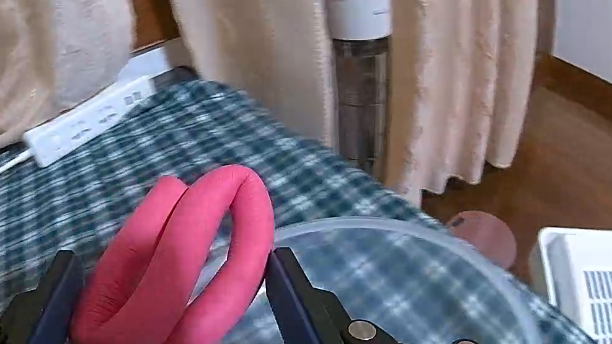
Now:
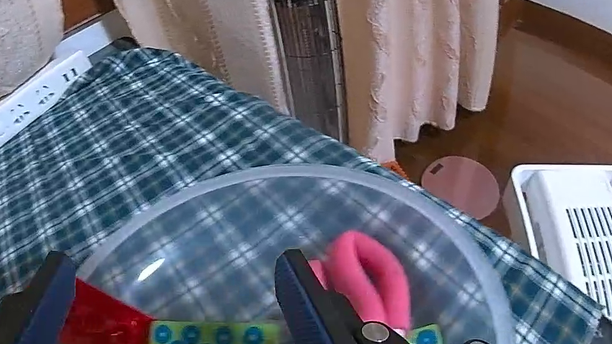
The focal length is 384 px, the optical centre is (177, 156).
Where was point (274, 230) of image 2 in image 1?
[346, 275]
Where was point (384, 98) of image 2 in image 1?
[419, 150]
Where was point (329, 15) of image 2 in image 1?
[382, 68]
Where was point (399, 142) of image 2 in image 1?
[425, 193]
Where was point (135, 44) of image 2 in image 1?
[195, 75]
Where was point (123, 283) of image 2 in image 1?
hidden
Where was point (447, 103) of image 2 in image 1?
[476, 159]
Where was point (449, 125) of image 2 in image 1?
[475, 180]
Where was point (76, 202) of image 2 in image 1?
hidden
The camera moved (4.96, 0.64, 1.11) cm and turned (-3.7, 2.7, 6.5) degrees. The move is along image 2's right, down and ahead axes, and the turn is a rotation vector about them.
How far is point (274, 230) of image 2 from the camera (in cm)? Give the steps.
Match in image 1: (346, 275)
Lens distortion: too large to triangulate
Estimated depth ≈ 22.6 cm
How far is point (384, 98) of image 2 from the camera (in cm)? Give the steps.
Match in image 1: (419, 150)
Lens distortion: too large to triangulate
Estimated depth ≈ 81.8 cm
